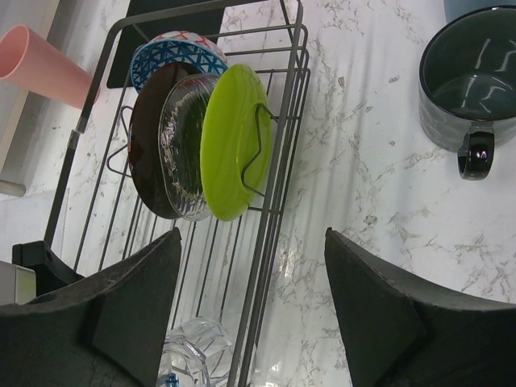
If a crop mistakenly cut the dark grey mug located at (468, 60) out of the photo, which half was removed, right or left? Right.
To push the dark grey mug toward the gripper, which side of it should your hand go on, left or right, as seen from the camera? Right.
